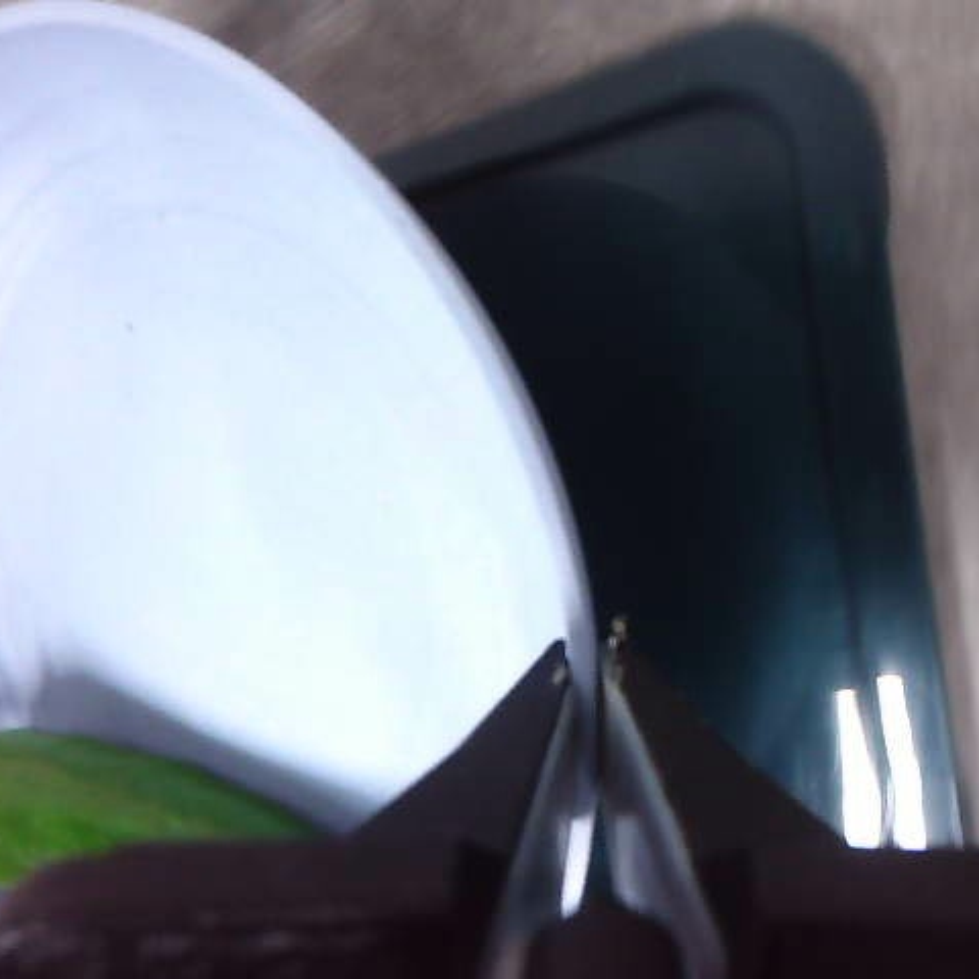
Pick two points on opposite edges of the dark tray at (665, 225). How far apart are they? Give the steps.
True span: about 14.6 cm
Opposite edges: (596, 76), (959, 830)
Span in pixels = sqrt((959 - 596)^2 + (830 - 76)^2) = 837 px
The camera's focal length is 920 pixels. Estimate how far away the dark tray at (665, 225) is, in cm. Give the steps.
Depth = focal length * true span / span in pixels = 920 * 14.6 / 837 = 16.0 cm
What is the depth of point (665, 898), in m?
0.084
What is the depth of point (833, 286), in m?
0.154
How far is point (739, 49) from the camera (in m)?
0.156
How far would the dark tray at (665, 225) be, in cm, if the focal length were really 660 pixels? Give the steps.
Depth = focal length * true span / span in pixels = 660 * 14.6 / 837 = 11.5 cm
